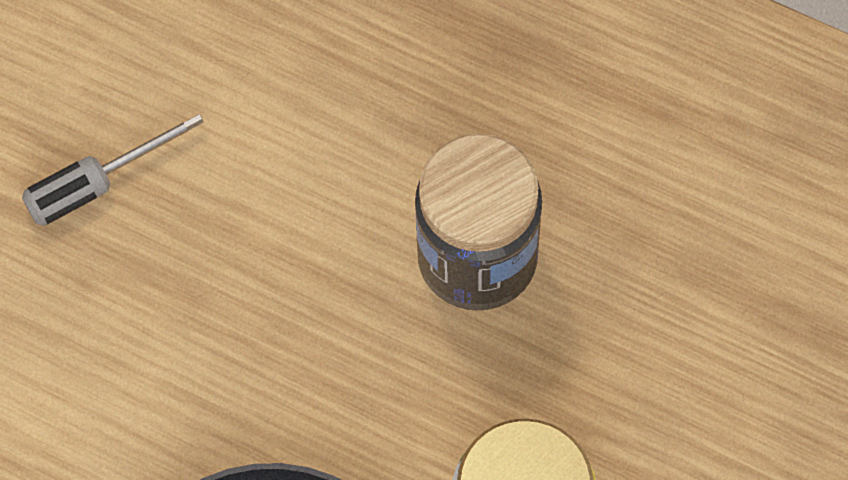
Prompt: How wide should I open the fingers to get around the jar at (478, 222), in metres?
Response: approx. 0.06 meters

Prompt: Need depth of the screwdriver at (87, 179) from the camera. I need it in metres.
Response: approx. 1.31 meters

Prompt: Quick one: depth of the jar at (478, 222), in metres?
Response: approx. 1.21 meters

